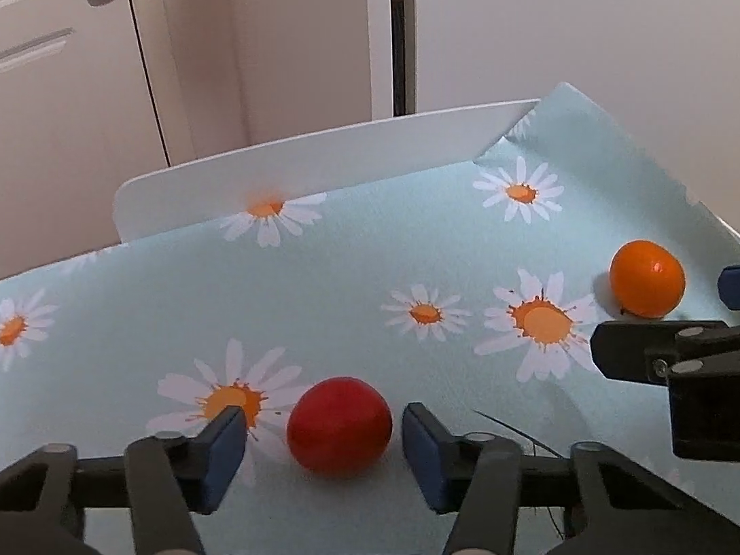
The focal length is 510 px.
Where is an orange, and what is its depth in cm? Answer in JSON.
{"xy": [647, 277], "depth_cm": 18.4}
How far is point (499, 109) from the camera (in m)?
0.28
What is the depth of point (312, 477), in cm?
16.1
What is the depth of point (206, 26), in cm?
93.9
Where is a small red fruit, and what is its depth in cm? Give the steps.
Position in the image: (340, 426)
Edges: (301, 466), (376, 391)
Size in the image = sqrt((376 - 301)^2 + (466 - 391)^2) = 106 px
Real size ≈ 3.3 cm
Distance from the camera = focal length * real size / size in the image = 510 * 3.3 / 106 = 15.9 cm
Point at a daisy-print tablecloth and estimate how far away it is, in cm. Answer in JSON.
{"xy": [399, 253], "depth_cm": 24.3}
